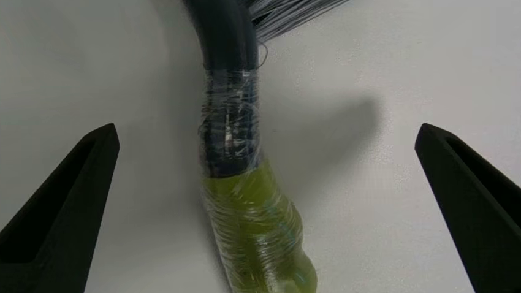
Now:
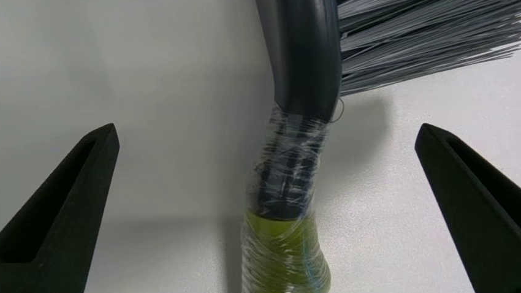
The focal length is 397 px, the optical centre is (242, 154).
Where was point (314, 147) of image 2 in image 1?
[245, 97]
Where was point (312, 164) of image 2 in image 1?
[248, 114]
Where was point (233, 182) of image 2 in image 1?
[194, 150]
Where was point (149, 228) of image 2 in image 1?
[126, 211]
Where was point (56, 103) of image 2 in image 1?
[9, 112]
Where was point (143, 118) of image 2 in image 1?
[93, 108]
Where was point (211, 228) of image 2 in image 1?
[184, 199]
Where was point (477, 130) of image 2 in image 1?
[428, 45]
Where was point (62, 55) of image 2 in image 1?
[2, 65]
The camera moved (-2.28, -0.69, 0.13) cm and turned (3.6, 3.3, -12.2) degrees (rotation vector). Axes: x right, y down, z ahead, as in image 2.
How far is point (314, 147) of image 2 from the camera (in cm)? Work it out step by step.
In image 1: (245, 97)
Lens distortion: small
Without the rotation = (245, 97) rotated by (-3.6, -3.3, 12.2) degrees = (232, 122)
Disparity in x = 232 − 314 = -82 px
Pixels from centre = 232 − 242 = -10 px
Depth = (focal length × move right − pixels from centre × move ahead) ÷ disparity = (397 × (-2.28) − (-10) × 0.13) ÷ (-82) = (-905.16 − (-1.3)) ÷ (-82) = -903.86 ÷ (-82) = 11.0 cm
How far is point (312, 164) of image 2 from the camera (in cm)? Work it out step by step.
In image 1: (248, 114)
Lens distortion: small
Without the rotation = (248, 114) rotated by (-3.6, -3.3, 12.2) degrees = (231, 139)
Disparity in x = 231 − 312 = -81 px
Pixels from centre = 231 − 242 = -11 px
Depth = (focal length × move right − pixels from centre × move ahead) ÷ disparity = (397 × (-2.28) − (-11) × 0.13) ÷ (-81) = (-905.16 − (-1.43)) ÷ (-81) = -903.73 ÷ (-81) = 11.2 cm
